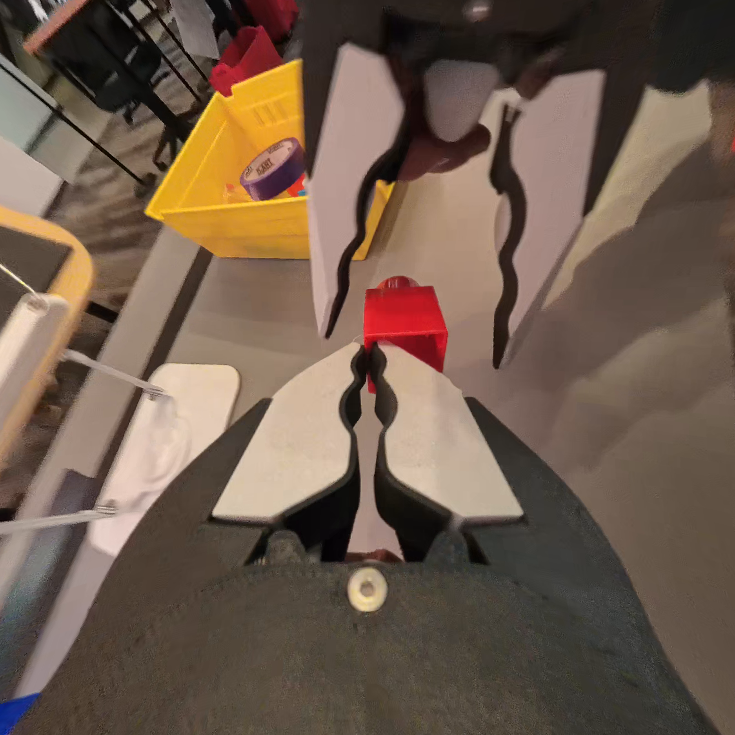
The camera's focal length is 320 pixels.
The camera depth at the red one-stud brick at column 404, row 319 is 0.4 ft.
The camera depth at the spot at pixel column 118, row 175 is 10.0 ft.
The camera depth at the spot at pixel column 625, row 87 is 0.3 ft.
